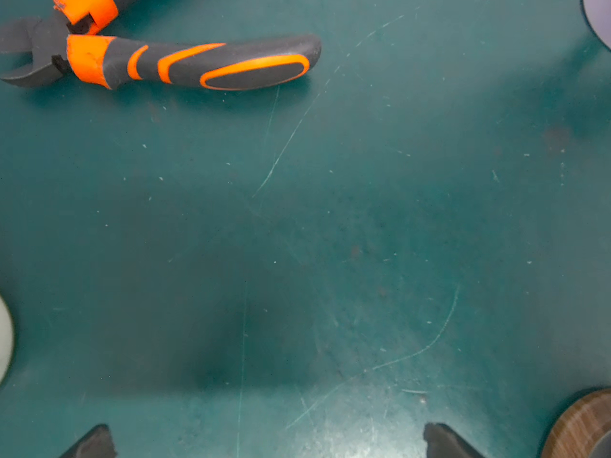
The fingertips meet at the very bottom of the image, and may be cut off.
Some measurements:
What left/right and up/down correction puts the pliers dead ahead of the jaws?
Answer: 7.2 centimetres left, then 9.9 centimetres up.
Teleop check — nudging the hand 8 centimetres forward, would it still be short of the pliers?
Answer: Yes.
